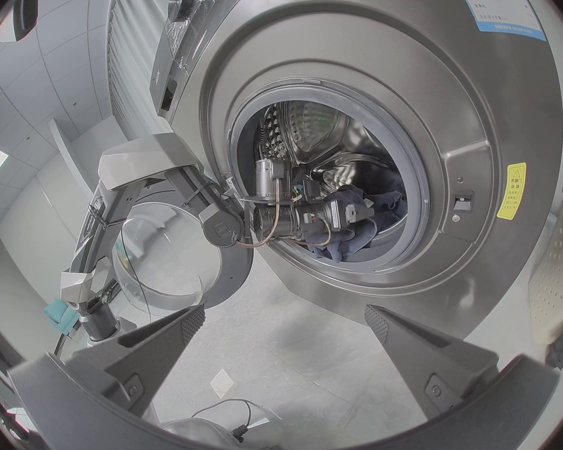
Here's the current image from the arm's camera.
**Question:** How much distance separates the camera from the spot at (355, 181), in inches?
**Answer:** 19.7

**Question:** Where along the depth axis is the spot at (277, 305), counting from the camera, in inches?
**Answer:** 26.9

**Question:** I want to know how far the spot at (331, 284) is from the camera. (Unit: inches)
**Answer:** 15.1

**Question:** Taking the spot at (375, 78) as the closer one, how much farther is the spot at (201, 114), in inches?
**Answer:** 5.7

**Question:** Which one is farther, camera-wise: the spot at (362, 83) or the spot at (250, 85)?
**Answer:** spot at (250, 85)

**Question:** Report the point-to-point distance between the spot at (355, 181) and the spot at (375, 78). (Unit: inches)
**Answer:** 17.0

